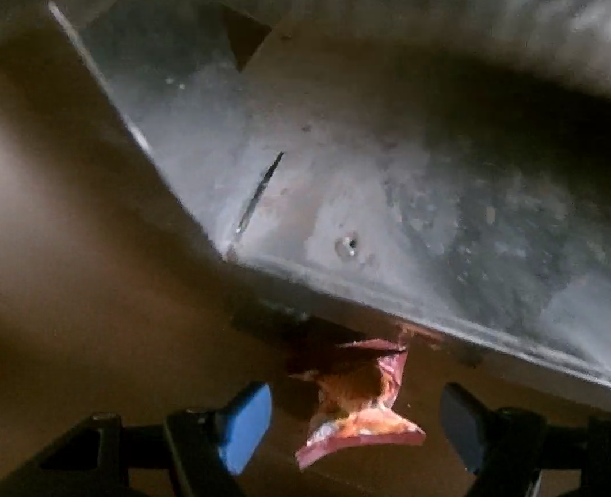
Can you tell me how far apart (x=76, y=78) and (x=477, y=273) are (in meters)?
0.369

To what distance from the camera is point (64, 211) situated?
26.4 cm

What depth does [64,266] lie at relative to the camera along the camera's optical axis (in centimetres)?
24.7

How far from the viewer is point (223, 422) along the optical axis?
0.307 feet

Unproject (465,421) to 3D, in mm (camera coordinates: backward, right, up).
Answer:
(-97, 40, -44)

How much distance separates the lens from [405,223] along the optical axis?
0.118m

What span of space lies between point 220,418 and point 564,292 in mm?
98

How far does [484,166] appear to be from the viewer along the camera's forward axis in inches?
4.75

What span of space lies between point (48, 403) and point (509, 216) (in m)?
0.259

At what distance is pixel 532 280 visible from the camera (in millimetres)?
106

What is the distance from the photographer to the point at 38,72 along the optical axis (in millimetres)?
343

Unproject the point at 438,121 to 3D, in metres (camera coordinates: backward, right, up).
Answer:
(-0.128, 0.041, 0.041)

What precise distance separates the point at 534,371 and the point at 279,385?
0.420ft

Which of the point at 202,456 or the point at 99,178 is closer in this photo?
the point at 202,456

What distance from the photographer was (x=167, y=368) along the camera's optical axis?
213mm

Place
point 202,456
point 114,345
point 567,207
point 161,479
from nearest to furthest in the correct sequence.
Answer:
point 202,456, point 567,207, point 161,479, point 114,345
